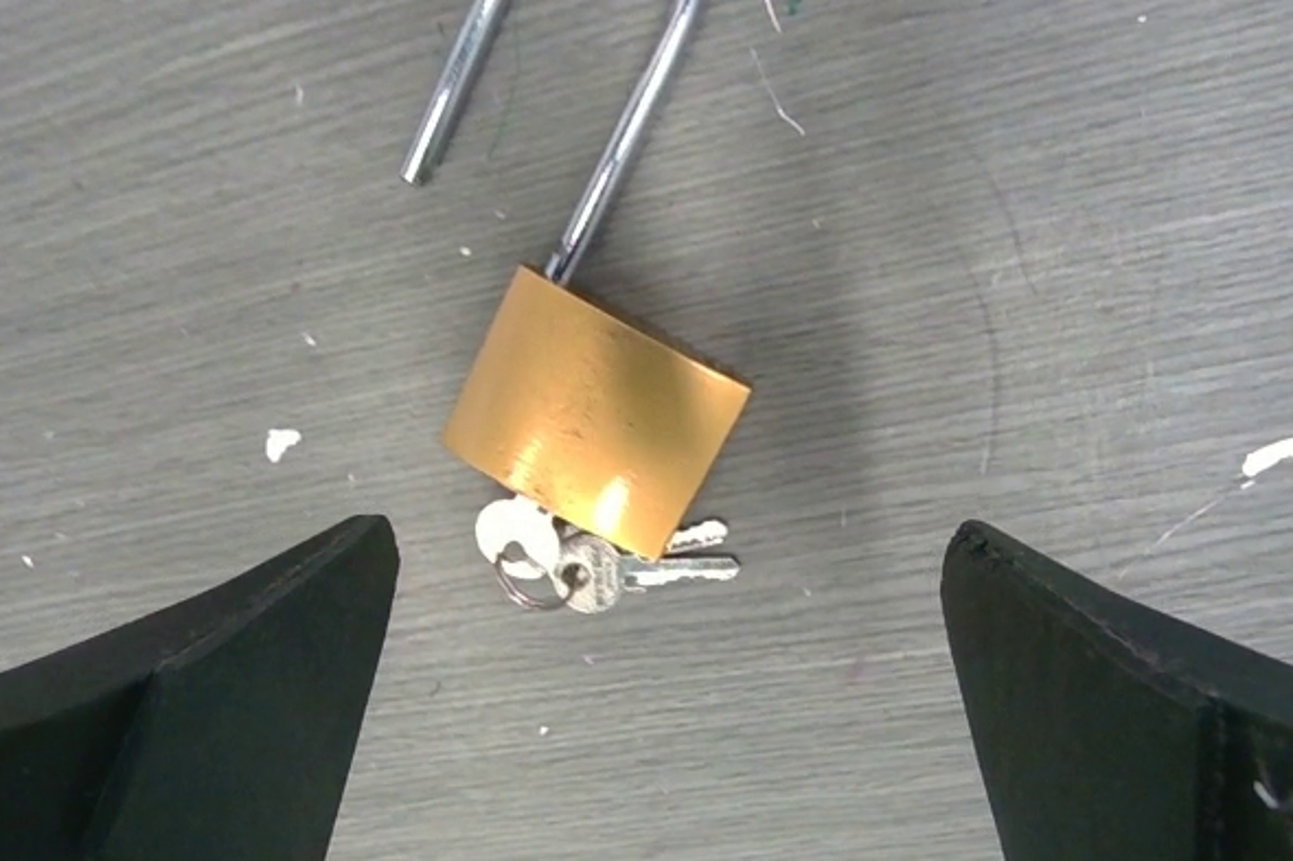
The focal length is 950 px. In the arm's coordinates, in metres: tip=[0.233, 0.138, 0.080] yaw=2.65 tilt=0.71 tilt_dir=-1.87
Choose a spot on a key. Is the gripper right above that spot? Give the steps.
Key: at (513, 522)
Going straight down, the gripper lands at: (705, 464)
Gap right in the picture ≈ -0.046 m
Gap up in the picture ≈ -0.016 m
Picture right, in the arm's axes = (cos(yaw), sin(yaw)) = (cos(2.65), sin(2.65)) = (-0.882, 0.472)
Picture up, in the arm's axes = (-sin(yaw), cos(yaw)) = (-0.472, -0.882)
Move = gap right × picture right + gap up × picture up = -0.046 × (-0.882, 0.472) + (-0.016) × (-0.472, -0.882) = (0.048, -0.008) m
New position = tip + move = (0.233, 0.138) + (0.048, -0.008) = (0.281, 0.130) m
Length of the move = √(0.048² + (-0.008)²) = 0.049 m
Lined up (within 0.02 m)? 0.049 ≥ 0.02, so no
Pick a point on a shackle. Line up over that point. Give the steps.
Shackle: at (630, 130)
Going straight down, the gripper lands at: (705, 464)
Gap right in the picture ≈ -0.018 m
Gap up in the picture ≈ 0.070 m
Picture right, in the arm's axes = (cos(yaw), sin(yaw)) = (cos(2.65), sin(2.65)) = (-0.882, 0.472)
Picture up, in the arm's axes = (-sin(yaw), cos(yaw)) = (-0.472, -0.882)
Move = gap right × picture right + gap up × picture up = -0.018 × (-0.882, 0.472) + 0.070 × (-0.472, -0.882) = (-0.017, -0.070) m
New position = tip + move = (0.233, 0.138) + (-0.017, -0.070) = (0.216, 0.068) m
Length of the move = √((-0.017)² + (-0.070)²) = 0.072 m
Lined up to begin with (within 0.02 m)? 0.072 ≥ 0.02, so no
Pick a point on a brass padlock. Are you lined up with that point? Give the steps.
Brass padlock: at (597, 415)
Going straight down, the gripper lands at: (705, 464)
Gap right in the picture ≈ -0.023 m
Gap up in the picture ≈ 0.011 m
Picture right, in the arm's axes = (cos(yaw), sin(yaw)) = (cos(2.65), sin(2.65)) = (-0.882, 0.472)
Picture up, in the arm's axes = (-sin(yaw), cos(yaw)) = (-0.472, -0.882)
Move = gap right × picture right + gap up × picture up = -0.023 × (-0.882, 0.472) + 0.011 × (-0.472, -0.882) = (0.015, -0.021) m
New position = tip + move = (0.233, 0.138) + (0.015, -0.021) = (0.248, 0.117) m
Length of the move = √(0.015² + (-0.021)²) = 0.026 m
Lined up (within 0.02 m)? 0.026 ≥ 0.02, so no
